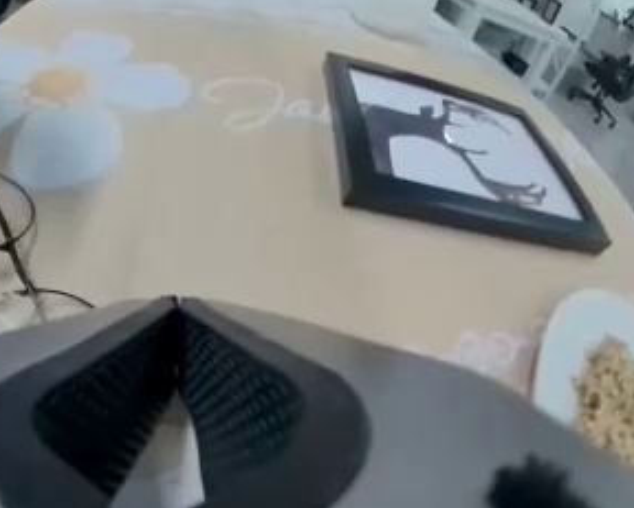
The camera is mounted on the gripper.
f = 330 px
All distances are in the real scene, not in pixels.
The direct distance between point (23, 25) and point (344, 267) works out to 324 millimeters.
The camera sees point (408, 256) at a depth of 170 millimeters.
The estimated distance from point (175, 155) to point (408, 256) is 124 millimeters.
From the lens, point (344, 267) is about 154 millimeters away.
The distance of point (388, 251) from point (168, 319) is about 103 millimeters.
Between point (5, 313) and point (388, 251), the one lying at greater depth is point (388, 251).
